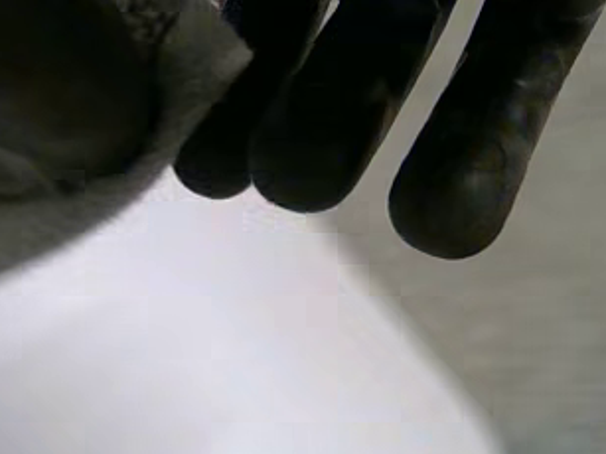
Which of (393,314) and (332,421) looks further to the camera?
(393,314)

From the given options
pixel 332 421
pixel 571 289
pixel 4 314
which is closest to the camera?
pixel 4 314

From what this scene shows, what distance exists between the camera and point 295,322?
0.576 meters

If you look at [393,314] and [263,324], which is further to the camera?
[393,314]

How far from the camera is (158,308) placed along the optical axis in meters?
0.458

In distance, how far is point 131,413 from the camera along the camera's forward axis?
15.09 inches

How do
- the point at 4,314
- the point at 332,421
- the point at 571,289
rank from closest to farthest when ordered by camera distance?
the point at 4,314 → the point at 332,421 → the point at 571,289

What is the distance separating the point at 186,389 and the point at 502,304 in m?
0.364

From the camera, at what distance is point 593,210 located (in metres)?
0.664

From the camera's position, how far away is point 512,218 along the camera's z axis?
0.686 metres

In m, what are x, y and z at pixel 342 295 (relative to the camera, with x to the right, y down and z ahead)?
(0.032, 0.058, 0.668)

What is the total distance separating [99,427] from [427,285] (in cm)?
42.0

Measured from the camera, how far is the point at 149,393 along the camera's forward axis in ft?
1.325

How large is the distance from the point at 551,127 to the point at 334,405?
11.62 inches

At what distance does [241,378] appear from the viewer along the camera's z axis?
1.566ft

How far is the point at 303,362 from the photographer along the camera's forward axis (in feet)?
1.793

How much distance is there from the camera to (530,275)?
69.1 cm

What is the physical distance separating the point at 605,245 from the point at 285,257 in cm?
26.1

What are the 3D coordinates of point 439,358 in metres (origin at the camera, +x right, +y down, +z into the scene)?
(0.123, 0.122, 0.734)

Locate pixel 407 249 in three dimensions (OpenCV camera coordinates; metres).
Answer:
(0.092, 0.021, 0.722)

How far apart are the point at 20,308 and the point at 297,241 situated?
0.334m

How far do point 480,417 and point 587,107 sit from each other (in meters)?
0.287

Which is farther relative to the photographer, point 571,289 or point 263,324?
point 571,289
